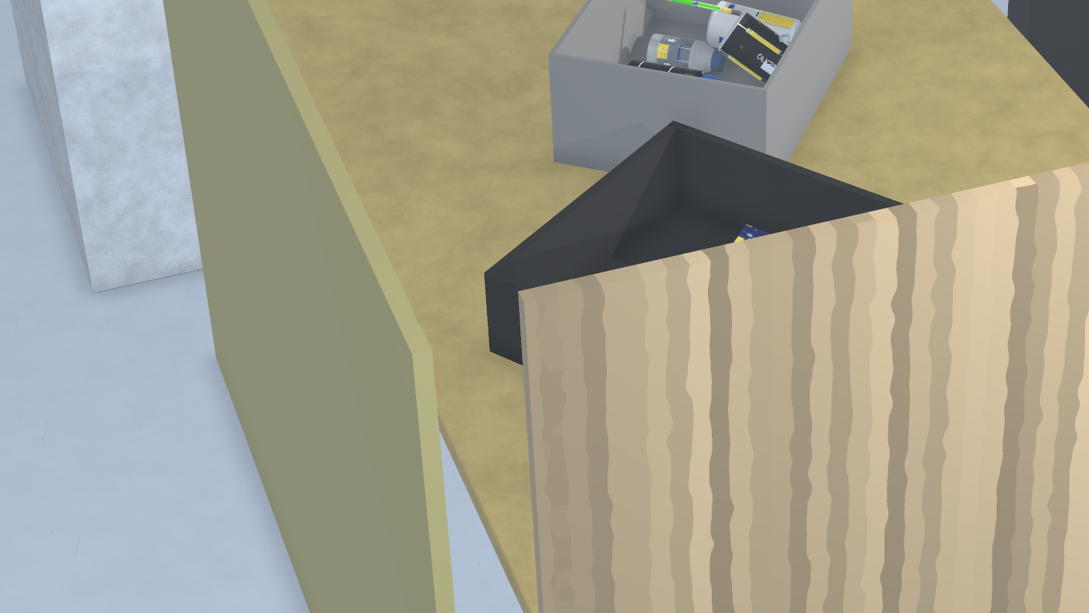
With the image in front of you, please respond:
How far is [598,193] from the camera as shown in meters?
3.44

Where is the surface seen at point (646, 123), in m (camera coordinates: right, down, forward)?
(0.135, -0.241, 3.610)

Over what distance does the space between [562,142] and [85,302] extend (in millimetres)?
1234

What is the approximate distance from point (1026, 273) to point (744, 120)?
0.80 meters

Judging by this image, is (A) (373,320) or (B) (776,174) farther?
(B) (776,174)

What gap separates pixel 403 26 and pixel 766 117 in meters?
0.70

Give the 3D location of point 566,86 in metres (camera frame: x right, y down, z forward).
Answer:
(0.029, -0.290, 3.624)

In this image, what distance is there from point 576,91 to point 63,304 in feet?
4.34

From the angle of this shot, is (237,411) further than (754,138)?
Yes

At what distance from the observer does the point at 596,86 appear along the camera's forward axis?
3.61 m

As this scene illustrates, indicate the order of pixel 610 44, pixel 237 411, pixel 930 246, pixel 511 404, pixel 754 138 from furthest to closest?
pixel 237 411 → pixel 610 44 → pixel 754 138 → pixel 511 404 → pixel 930 246

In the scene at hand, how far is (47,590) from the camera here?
158.69 inches

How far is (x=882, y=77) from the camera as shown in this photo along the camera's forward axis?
3.84 m

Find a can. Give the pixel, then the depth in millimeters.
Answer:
(753,47), 3755 millimeters

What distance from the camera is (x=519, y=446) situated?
3229 mm

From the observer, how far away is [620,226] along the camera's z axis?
351.1cm

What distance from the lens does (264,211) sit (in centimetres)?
346.3

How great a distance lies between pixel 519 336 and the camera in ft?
10.91
